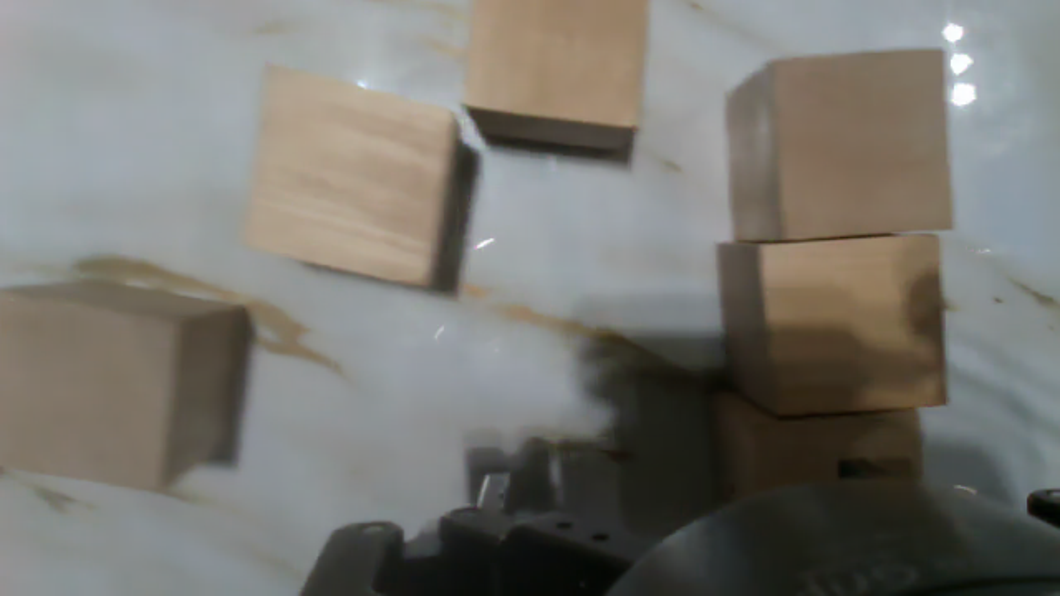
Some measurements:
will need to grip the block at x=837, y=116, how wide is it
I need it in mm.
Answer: Roughly 75mm.
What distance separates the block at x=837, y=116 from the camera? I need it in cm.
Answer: Roughly 24.3cm.
